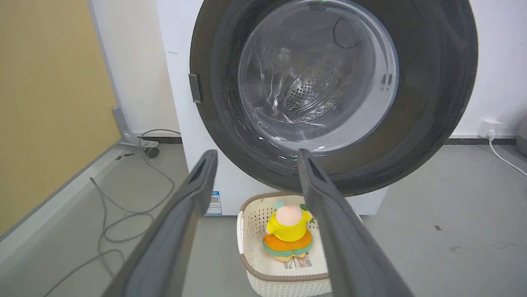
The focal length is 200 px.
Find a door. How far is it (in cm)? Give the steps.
Pixel: (432, 124)
Edges: (193, 98), (469, 98)
Size in the image = 469 - 193 = 276 px
Real size ≈ 49.5 cm
Distance = focal length · real size / size in the image = 200 · 49.5 / 276 = 35.9 cm
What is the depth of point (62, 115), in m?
0.74
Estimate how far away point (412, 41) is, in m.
0.35
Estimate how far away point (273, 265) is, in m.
0.57
